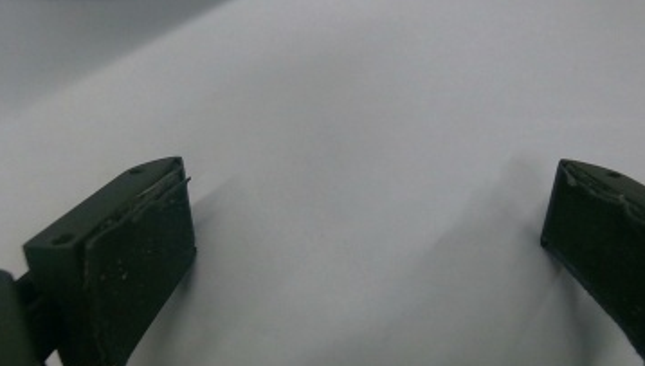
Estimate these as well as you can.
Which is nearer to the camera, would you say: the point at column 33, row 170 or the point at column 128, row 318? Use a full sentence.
Between the point at column 33, row 170 and the point at column 128, row 318, the one more in the foreground is the point at column 128, row 318.
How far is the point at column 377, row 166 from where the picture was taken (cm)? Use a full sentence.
The range from the camera to the point at column 377, row 166 is 10.5 cm.
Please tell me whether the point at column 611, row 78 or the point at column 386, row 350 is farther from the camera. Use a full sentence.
From the camera's viewpoint, the farther of the point at column 611, row 78 and the point at column 386, row 350 is the point at column 611, row 78.
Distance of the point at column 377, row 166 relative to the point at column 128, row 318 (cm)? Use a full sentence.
A string stretched from the point at column 128, row 318 to the point at column 377, row 166 would measure 6.7 cm.
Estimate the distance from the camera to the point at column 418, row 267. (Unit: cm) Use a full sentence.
Relative to the camera, the point at column 418, row 267 sits at a depth of 9.3 cm.
